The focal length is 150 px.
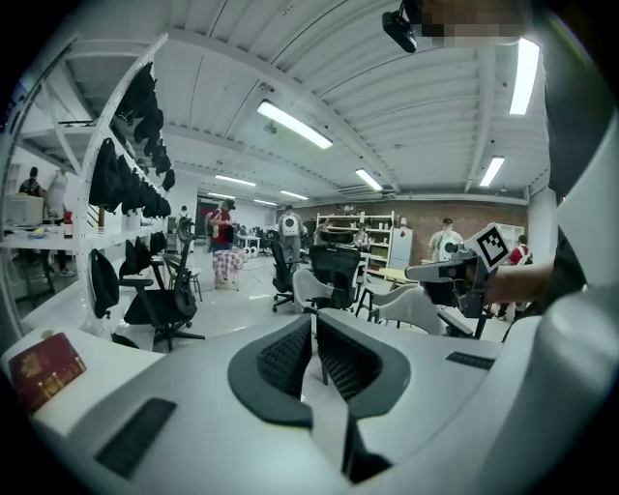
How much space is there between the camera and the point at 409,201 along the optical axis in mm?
3990

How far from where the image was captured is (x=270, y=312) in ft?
6.102

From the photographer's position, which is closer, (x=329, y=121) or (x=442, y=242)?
(x=329, y=121)

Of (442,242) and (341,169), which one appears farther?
(341,169)

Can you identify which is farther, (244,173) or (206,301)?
(244,173)

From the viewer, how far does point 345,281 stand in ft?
4.761

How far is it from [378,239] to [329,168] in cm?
257.0

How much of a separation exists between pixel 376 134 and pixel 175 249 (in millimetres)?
5988

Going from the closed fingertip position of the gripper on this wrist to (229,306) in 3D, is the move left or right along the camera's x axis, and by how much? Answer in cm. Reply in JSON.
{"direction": "left", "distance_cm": 115.5}

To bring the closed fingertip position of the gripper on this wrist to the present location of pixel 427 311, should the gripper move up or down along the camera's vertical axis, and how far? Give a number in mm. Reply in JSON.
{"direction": "down", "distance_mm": 439}

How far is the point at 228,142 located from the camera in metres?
2.421

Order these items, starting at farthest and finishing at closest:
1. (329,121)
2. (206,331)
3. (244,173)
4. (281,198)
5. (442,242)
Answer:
(281,198) → (244,173) → (442,242) → (329,121) → (206,331)

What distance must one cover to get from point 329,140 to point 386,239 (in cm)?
332.6

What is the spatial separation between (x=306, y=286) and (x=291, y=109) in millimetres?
2334

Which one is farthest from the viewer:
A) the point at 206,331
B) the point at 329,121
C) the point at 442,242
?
the point at 442,242

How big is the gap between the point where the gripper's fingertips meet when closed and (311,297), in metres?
1.266

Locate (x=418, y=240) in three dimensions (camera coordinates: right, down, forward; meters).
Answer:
(3.184, -0.088, 3.770)

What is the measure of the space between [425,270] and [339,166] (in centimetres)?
383.1

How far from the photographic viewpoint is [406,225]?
3999 millimetres

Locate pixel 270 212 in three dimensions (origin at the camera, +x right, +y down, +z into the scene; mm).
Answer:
(-1563, -1194, 5417)

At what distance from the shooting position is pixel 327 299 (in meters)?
1.385

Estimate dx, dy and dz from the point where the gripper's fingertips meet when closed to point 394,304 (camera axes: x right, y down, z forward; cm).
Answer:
(63.3, 41.8, 88.1)

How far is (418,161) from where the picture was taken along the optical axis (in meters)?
2.502

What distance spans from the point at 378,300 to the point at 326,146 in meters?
2.268

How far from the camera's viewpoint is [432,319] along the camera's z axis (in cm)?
76.7

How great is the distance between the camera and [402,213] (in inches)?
161.18

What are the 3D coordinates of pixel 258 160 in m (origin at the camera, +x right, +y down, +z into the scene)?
(-1.354, -2.134, 3.366)
